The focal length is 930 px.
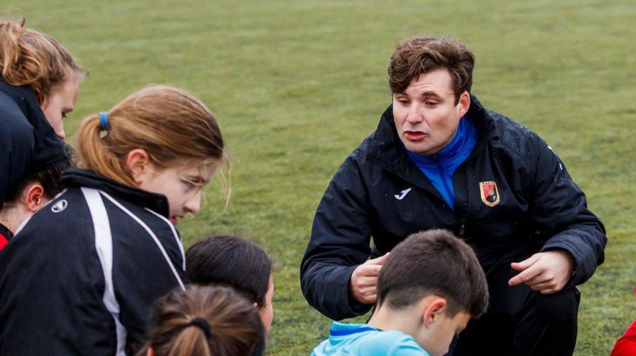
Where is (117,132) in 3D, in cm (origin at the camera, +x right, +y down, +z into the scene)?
(-54, -12, 252)

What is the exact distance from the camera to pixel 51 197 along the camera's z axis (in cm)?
331

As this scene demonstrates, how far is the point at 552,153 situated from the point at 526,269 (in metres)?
0.59

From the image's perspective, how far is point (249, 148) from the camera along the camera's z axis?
7.74 meters

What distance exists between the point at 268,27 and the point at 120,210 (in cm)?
1123

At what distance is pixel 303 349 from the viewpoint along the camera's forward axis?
4.22 meters

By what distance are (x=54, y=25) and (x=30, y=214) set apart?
11133 millimetres

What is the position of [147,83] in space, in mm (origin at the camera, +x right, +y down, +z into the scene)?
(-1860, -1036, 10133)

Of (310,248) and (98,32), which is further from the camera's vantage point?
(98,32)

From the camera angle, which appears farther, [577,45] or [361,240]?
[577,45]

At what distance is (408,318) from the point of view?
247 centimetres

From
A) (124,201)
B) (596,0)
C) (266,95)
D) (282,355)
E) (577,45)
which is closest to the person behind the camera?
(124,201)

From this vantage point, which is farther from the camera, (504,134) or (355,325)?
(504,134)

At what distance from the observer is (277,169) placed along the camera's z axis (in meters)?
7.14

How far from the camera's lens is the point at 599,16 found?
1318 cm

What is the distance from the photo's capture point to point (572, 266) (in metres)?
3.29

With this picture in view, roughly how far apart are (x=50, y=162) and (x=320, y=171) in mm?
3946

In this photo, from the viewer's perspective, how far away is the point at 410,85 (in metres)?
3.58

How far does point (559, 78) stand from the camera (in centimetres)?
985

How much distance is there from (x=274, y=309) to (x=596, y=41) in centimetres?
815

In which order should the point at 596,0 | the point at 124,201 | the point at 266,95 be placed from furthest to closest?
1. the point at 596,0
2. the point at 266,95
3. the point at 124,201

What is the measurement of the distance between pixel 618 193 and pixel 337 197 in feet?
11.3

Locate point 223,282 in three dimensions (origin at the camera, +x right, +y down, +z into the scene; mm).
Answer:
(-296, 326, 2890)
